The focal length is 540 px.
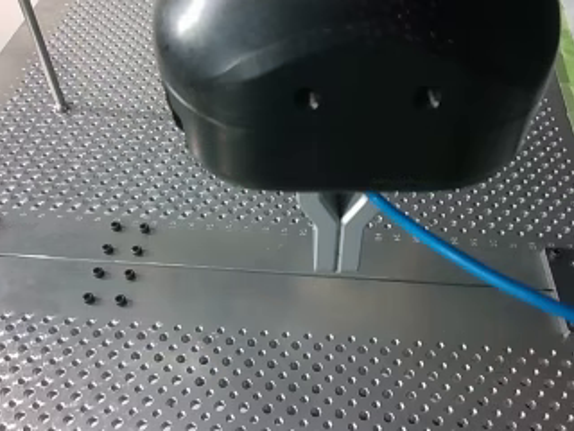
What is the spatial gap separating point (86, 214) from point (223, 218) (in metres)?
0.146

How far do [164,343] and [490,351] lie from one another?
0.294m

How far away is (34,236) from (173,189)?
0.492ft

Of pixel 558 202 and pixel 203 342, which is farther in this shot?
pixel 558 202

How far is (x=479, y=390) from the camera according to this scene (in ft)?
1.506

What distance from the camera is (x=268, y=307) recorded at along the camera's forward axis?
0.515m

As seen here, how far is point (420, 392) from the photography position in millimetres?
458

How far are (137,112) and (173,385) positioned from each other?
0.385m

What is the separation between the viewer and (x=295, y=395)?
456 mm

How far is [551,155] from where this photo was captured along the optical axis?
66.0 centimetres

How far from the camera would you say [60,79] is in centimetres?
75.7

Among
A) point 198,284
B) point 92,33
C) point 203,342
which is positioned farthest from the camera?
point 92,33

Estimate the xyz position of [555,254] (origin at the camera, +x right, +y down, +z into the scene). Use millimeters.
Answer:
(273, 39, 551)

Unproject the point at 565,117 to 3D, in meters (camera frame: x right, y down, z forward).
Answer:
(0.363, -0.127, 0.711)

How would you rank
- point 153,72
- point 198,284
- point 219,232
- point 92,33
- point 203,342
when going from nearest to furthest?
1. point 203,342
2. point 198,284
3. point 219,232
4. point 153,72
5. point 92,33

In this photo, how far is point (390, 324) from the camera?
1.651 ft

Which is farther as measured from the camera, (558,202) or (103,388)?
(558,202)

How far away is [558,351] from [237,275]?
305 mm

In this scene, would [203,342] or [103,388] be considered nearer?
[103,388]

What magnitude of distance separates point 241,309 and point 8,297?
221mm

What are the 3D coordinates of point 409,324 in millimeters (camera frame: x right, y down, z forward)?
(115, 101, 503)

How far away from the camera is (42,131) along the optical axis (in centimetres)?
68.2

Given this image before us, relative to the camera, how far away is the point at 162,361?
477 mm
